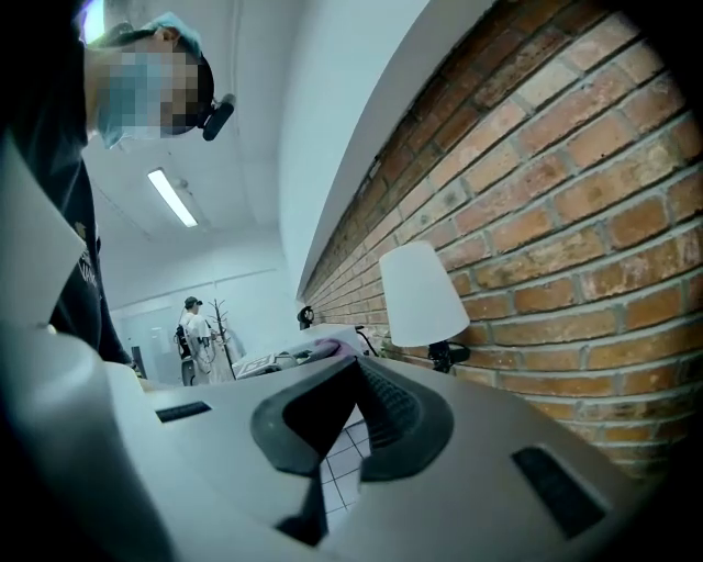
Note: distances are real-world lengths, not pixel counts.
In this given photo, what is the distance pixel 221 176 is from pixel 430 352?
2.75 meters

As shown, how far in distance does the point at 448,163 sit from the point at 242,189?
2.72 meters

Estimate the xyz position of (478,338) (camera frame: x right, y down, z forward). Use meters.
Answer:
(0.271, 0.138, 0.304)

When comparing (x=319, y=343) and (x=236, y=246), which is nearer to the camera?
(x=319, y=343)

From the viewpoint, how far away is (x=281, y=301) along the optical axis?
292.7 centimetres

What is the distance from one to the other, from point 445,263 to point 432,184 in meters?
0.19

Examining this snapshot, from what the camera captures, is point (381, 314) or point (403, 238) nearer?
point (403, 238)

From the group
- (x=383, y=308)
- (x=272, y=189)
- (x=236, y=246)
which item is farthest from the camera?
(x=236, y=246)

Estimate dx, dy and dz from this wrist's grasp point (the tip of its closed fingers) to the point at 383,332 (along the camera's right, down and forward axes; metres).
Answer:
(0.127, 0.180, 0.557)

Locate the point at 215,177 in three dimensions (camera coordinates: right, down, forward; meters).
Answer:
(-1.826, -1.299, 1.612)

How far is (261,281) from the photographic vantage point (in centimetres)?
288.2

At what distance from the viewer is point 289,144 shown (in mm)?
1003

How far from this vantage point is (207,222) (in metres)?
2.33

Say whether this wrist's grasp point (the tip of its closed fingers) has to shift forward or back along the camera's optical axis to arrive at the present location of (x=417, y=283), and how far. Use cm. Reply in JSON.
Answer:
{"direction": "forward", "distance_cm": 16.0}

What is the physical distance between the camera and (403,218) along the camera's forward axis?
0.44 metres

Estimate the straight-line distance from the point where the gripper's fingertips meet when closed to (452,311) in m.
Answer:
0.22

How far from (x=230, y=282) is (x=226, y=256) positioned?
53.4 cm

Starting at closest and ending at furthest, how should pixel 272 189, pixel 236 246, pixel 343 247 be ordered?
pixel 343 247 < pixel 272 189 < pixel 236 246

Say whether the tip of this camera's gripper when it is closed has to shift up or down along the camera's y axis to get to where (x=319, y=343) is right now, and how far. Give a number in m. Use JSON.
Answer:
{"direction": "down", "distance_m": 0.103}

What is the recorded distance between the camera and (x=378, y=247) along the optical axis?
584 millimetres

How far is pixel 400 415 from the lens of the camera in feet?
0.21

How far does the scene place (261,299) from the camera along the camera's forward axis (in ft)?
9.22

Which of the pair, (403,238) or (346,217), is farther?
(346,217)

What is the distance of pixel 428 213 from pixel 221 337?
3.21m

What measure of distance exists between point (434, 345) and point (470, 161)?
0.37m

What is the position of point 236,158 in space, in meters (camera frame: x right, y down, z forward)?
(-1.422, -1.415, 1.502)

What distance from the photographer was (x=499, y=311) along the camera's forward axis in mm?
257
